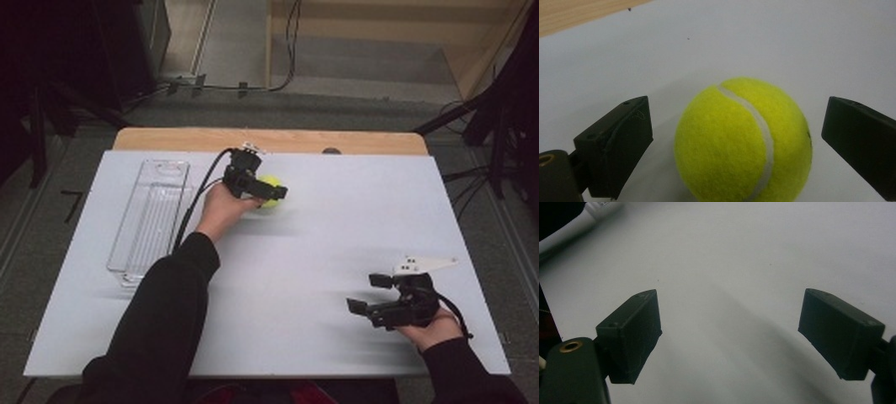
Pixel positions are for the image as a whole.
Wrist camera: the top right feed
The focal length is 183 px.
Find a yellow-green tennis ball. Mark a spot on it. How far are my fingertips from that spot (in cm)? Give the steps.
Where the fingertips would meet: at (734, 104), depth ≈ 11.2 cm
Yellow-green tennis ball: at (742, 140), depth ≈ 6.6 cm
Forward = object depth - fingertip depth = 6.6 - 11.2 = -4.6 cm
Right of the fingertips ≈ -0.1 cm
Down from the fingertips ≈ 1.2 cm
Distance = √(forward² + right² + down²) = √((-4.6)² + (-0.1)² + 1.2²) = 4.8 cm
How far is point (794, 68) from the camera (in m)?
0.172
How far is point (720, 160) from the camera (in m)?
0.067
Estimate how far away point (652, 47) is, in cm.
14.9
